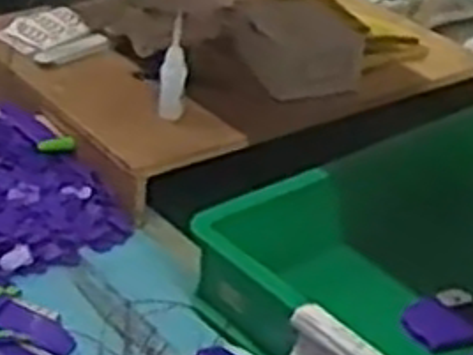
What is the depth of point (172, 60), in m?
1.015
